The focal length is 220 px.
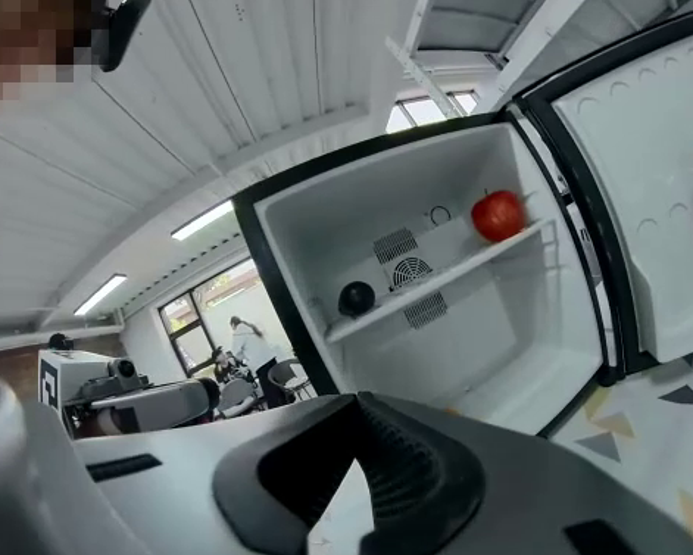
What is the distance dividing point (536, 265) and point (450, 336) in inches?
8.30

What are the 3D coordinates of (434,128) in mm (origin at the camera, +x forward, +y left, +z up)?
(234, -107, 185)

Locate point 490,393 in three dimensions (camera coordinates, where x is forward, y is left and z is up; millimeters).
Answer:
(330, -260, -212)

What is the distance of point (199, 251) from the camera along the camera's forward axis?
11.504 ft

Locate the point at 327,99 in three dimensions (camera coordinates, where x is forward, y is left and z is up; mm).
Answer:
(1821, 201, 1720)

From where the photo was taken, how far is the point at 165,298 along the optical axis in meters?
3.673

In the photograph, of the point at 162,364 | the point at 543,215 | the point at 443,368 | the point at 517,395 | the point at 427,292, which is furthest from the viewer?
the point at 162,364

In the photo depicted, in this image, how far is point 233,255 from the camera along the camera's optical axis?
148.04 inches

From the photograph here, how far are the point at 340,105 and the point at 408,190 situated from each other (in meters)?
2.303

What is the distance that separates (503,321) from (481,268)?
0.129 m

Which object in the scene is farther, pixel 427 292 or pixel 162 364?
pixel 162 364

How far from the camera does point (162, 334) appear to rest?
3.689 meters

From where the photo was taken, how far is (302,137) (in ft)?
6.531

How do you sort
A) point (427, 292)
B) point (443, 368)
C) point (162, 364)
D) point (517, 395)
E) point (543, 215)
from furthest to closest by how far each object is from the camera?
point (162, 364) → point (443, 368) → point (517, 395) → point (543, 215) → point (427, 292)

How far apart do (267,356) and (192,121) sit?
2.701 metres

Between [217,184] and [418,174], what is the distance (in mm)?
2368

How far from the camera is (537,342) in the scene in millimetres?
348

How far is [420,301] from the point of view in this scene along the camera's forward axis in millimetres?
426

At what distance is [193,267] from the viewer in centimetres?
364.0

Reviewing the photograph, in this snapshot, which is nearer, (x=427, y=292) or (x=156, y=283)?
(x=427, y=292)

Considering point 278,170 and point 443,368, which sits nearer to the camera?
point 443,368

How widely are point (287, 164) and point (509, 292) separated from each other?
2.803m

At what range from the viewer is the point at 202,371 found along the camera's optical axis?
12.652 ft
